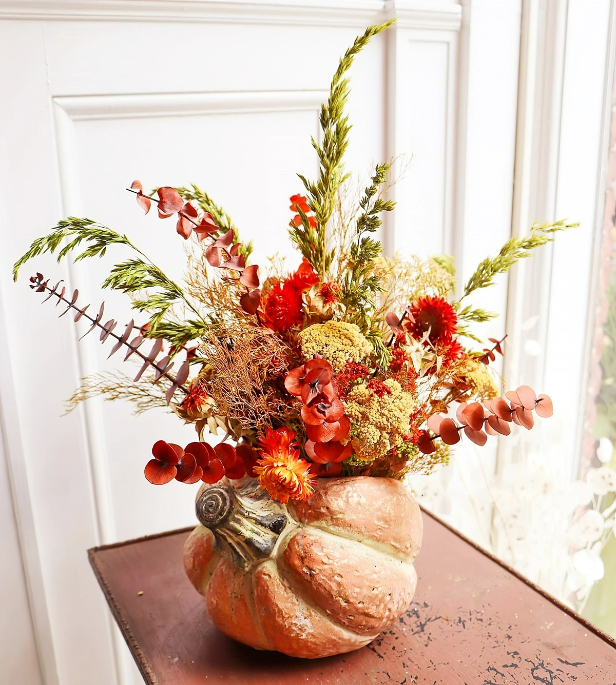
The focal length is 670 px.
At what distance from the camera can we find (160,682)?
76 cm

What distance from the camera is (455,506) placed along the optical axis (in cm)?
151

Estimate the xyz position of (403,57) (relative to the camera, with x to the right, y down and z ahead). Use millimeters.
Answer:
(173, -519, 1215)

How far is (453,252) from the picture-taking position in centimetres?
137

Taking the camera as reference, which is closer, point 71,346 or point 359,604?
point 359,604

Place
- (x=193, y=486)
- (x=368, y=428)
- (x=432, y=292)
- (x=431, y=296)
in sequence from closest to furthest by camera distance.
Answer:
(x=368, y=428), (x=431, y=296), (x=432, y=292), (x=193, y=486)

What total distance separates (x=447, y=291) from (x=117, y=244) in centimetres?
57

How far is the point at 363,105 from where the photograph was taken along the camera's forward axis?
1.24m

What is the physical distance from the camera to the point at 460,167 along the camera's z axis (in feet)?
4.32

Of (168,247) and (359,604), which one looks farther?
(168,247)

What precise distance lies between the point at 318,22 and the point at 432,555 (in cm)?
89

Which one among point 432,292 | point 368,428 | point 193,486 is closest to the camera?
point 368,428

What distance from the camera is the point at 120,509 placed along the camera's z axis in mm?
1193

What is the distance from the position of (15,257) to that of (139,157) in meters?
0.25

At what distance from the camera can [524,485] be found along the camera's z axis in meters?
1.39

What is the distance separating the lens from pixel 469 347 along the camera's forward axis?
1.42 meters

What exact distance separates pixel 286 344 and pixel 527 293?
84cm

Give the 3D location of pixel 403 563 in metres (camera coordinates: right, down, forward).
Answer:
(0.11, 0.26, 0.78)

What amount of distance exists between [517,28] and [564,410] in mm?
782

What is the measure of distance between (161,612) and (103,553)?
21 centimetres

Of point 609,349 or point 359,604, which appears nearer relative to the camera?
point 359,604

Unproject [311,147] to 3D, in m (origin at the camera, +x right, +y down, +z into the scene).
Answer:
(0.01, -0.35, 1.21)

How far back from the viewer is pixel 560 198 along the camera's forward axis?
134 cm
